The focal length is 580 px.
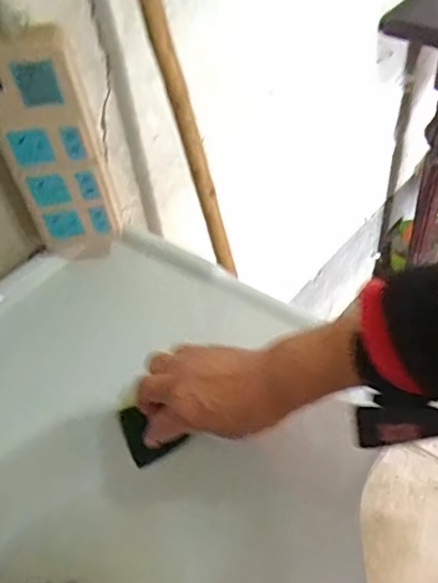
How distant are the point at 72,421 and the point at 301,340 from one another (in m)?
0.267

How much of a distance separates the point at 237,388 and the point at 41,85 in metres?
0.293

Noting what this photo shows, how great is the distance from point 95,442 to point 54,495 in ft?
0.193

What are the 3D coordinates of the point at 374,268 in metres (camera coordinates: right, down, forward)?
(0.432, -0.063, 1.573)

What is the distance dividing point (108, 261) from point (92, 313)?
0.065 metres

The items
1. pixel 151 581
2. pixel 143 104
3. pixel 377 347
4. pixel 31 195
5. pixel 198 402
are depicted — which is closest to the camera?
pixel 377 347

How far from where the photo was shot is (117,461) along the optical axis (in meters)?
0.547

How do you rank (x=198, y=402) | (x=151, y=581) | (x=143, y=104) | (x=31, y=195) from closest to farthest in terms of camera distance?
1. (x=198, y=402)
2. (x=151, y=581)
3. (x=31, y=195)
4. (x=143, y=104)

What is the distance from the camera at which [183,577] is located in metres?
0.503

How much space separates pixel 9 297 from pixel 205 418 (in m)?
0.268

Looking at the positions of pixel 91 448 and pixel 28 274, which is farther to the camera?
pixel 28 274

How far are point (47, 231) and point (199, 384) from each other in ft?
0.888

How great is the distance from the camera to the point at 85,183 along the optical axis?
1.851ft

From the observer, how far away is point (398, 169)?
4.613 ft

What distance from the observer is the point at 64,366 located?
0.565 meters

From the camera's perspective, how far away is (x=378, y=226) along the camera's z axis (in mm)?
1486

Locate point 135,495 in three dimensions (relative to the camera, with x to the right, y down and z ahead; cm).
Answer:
(-7.9, 19.3, 54.1)

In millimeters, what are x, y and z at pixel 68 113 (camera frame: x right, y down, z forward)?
(-125, -148, 513)

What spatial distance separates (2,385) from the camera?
53.8 centimetres

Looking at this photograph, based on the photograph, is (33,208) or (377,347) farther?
(33,208)

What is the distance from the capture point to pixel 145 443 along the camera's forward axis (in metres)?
0.499

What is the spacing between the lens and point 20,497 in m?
0.530

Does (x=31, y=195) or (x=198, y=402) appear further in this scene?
(x=31, y=195)
